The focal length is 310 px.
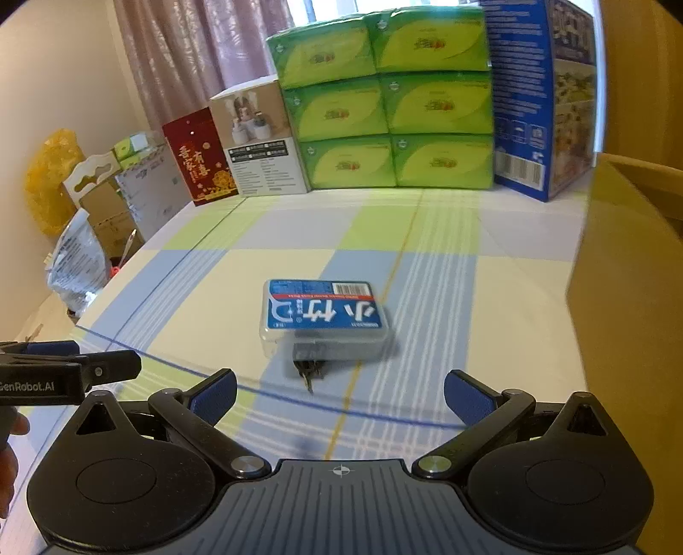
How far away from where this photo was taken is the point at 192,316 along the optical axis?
1.000ft

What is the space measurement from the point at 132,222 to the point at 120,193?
0.369ft

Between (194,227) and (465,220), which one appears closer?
(465,220)

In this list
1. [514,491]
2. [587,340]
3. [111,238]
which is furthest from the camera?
[111,238]

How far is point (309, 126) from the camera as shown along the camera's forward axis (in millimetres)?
386

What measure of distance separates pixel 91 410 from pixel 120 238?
1.17 metres

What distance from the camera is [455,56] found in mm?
262

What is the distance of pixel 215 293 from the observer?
0.33m

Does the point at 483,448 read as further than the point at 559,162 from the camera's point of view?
No

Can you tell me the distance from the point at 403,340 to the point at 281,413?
0.338 feet

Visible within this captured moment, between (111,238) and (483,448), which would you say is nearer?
(483,448)

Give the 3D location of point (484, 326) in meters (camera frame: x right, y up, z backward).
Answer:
(0.109, -0.023, -0.225)

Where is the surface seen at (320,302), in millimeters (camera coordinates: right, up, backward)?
(-14, -4, -216)

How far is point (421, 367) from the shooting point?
0.697ft

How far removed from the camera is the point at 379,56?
0.952ft

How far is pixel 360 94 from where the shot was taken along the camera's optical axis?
0.33 m

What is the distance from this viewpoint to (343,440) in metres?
0.18

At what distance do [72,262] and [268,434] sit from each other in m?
1.08

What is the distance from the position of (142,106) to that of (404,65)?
1.81m

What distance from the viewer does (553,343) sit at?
7.76 inches

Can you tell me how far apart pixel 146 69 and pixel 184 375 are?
185.6 centimetres

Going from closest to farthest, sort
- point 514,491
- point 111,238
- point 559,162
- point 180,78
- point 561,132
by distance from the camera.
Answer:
point 514,491 < point 561,132 < point 559,162 < point 111,238 < point 180,78

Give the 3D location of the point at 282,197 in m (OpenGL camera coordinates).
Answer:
(-0.088, 0.150, -0.468)
